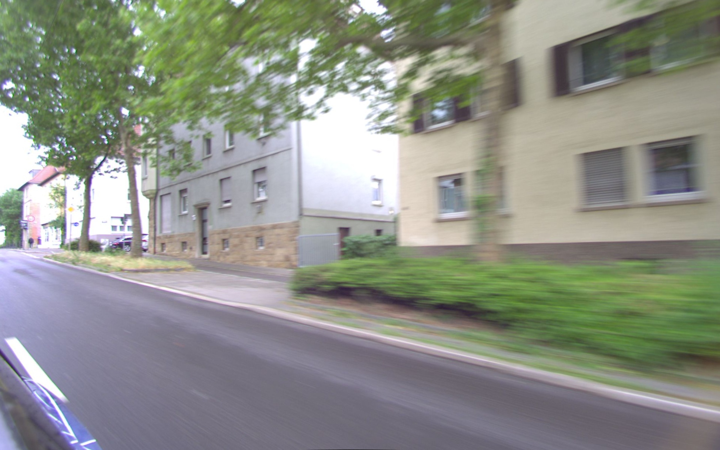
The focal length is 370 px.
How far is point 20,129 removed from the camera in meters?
19.3

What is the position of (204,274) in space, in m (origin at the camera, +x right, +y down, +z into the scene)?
(-5.81, 1.91, 14.54)

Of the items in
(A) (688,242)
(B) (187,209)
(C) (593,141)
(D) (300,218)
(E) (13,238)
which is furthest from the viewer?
(E) (13,238)

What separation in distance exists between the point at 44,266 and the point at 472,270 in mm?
20081

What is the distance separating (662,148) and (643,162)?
624 millimetres

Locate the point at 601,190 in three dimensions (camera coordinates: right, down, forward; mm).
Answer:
(6176, -807, 9342)

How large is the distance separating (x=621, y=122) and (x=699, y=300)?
706cm

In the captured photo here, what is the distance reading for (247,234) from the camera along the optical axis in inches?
761

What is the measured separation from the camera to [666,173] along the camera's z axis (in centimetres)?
883

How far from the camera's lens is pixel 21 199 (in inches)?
2806

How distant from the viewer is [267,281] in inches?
490

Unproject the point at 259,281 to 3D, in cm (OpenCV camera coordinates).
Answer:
(-319, 187, 1253)

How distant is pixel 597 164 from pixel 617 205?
3.74ft

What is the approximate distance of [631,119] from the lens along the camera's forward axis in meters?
8.92

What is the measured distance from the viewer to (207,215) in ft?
72.8

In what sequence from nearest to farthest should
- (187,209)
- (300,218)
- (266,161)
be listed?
(300,218) → (266,161) → (187,209)

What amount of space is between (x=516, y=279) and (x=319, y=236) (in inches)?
457

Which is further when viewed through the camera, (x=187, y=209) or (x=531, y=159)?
(x=187, y=209)

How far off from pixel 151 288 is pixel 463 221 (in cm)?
912

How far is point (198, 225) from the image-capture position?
23.2 meters

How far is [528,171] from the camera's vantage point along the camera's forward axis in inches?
409

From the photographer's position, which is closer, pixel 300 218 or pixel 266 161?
pixel 300 218
